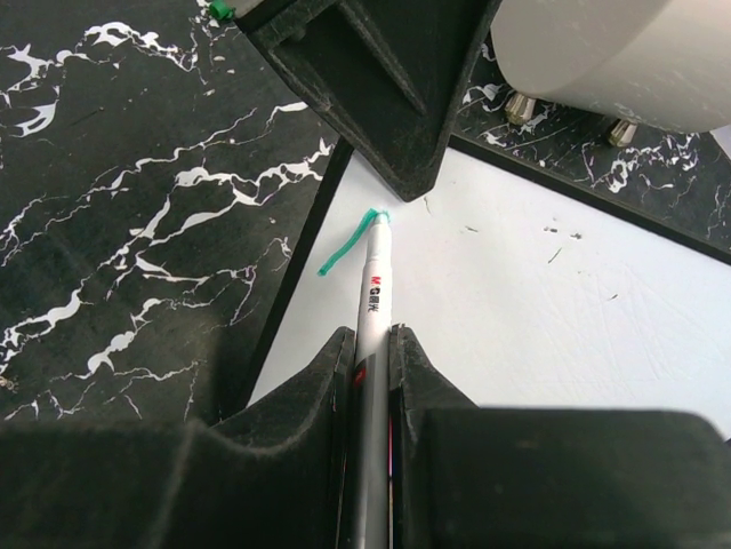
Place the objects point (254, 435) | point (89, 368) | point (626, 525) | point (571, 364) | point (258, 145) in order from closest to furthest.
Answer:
point (626, 525) → point (254, 435) → point (571, 364) → point (89, 368) → point (258, 145)

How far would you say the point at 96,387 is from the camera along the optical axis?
281 mm

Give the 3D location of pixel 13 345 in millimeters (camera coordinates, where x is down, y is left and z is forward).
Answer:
(38, 187, 273)

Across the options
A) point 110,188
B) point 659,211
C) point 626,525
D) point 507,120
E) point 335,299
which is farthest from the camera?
point 659,211

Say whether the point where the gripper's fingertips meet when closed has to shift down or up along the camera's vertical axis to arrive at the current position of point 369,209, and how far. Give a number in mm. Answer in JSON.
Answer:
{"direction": "up", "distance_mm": 44}

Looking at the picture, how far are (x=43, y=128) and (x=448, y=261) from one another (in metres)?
0.26

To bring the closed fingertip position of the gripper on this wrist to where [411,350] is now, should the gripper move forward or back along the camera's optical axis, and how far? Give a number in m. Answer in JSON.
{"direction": "back", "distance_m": 0.030}

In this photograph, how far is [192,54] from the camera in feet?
1.14

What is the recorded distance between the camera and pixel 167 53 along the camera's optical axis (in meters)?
0.34

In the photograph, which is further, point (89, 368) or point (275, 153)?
point (275, 153)

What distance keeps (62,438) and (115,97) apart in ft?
1.12

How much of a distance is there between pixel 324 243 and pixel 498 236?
69 mm

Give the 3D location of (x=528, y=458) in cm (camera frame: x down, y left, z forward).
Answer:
(1.2, -1.0, 3.1)

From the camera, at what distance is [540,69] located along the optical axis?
0.37 metres

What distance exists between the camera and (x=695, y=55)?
300 mm

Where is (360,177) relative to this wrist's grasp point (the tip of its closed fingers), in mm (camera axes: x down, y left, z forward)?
(-54, 4, 32)

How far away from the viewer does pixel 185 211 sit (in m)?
0.32

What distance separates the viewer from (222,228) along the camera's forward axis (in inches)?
12.85

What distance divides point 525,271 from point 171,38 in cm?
28.9

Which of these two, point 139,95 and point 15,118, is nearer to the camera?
point 15,118

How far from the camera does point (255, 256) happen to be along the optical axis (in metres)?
0.33

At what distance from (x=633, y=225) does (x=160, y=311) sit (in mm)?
258

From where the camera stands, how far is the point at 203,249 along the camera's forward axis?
0.32 meters

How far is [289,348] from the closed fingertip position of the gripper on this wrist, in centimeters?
9.0

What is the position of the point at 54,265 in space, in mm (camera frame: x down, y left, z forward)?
(-5, 174, 288)

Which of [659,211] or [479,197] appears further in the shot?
[659,211]

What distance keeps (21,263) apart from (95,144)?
0.08m
